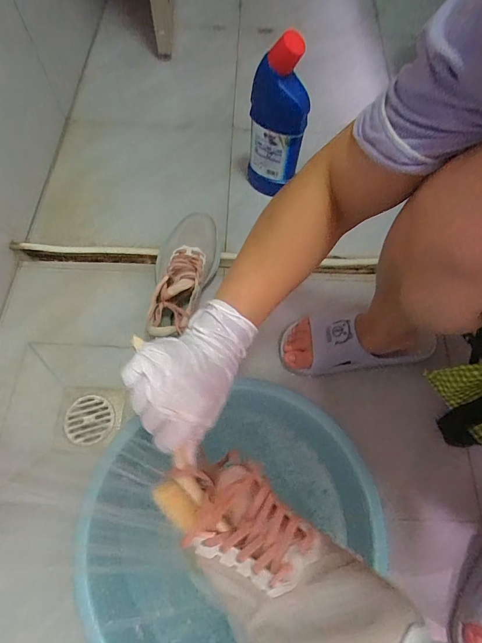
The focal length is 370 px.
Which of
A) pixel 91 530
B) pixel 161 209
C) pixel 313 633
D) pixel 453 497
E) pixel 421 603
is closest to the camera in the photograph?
pixel 313 633

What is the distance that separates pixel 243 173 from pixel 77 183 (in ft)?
1.12

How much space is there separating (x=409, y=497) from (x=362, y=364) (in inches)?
8.10

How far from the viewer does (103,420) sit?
0.57 metres

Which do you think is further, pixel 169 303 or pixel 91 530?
pixel 169 303

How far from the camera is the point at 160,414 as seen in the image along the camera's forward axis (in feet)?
1.01

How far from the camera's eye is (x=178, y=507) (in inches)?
11.50

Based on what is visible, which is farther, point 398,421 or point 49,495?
point 398,421

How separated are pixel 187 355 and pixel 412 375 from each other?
0.43 m

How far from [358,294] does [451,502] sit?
0.36 m

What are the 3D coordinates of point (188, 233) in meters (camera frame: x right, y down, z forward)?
(-0.088, -0.147, 0.616)

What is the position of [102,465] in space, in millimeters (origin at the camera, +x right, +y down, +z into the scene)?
(-159, 165, 420)

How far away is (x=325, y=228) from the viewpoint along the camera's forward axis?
366 mm

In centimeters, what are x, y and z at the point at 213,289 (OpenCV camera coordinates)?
(-5.0, -6.0, 67.8)

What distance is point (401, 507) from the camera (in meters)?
0.54

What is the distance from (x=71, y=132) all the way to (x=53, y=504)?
0.71 meters

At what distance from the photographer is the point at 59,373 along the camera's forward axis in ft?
1.98

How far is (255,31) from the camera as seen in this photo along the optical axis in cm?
94.1

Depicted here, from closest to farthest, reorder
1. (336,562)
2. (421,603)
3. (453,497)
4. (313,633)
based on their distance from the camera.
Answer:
(313,633) → (336,562) → (421,603) → (453,497)

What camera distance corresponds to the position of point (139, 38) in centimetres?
86.7

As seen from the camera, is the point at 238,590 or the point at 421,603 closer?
the point at 238,590

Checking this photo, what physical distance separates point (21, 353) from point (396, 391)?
2.045 feet

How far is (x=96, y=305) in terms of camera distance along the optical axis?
2.152ft
